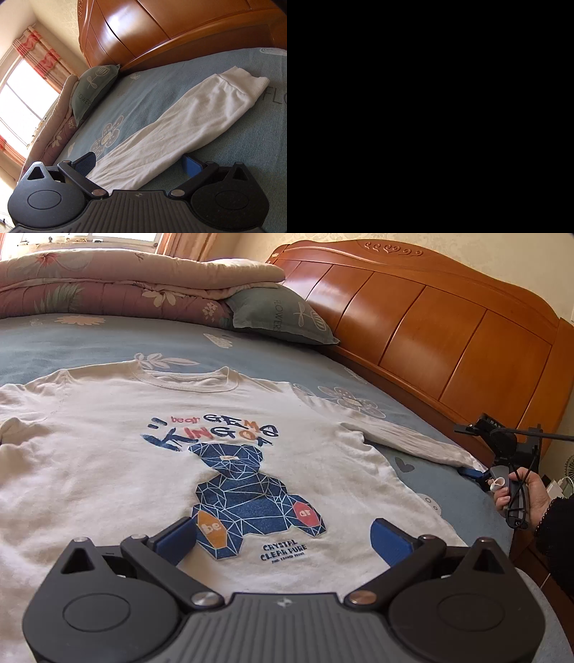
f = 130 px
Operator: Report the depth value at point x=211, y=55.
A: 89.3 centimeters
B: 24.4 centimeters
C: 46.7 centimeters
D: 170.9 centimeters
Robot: B
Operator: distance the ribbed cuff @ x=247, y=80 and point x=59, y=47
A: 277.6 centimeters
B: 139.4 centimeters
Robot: A
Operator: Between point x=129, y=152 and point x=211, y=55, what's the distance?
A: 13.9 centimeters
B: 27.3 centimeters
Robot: B
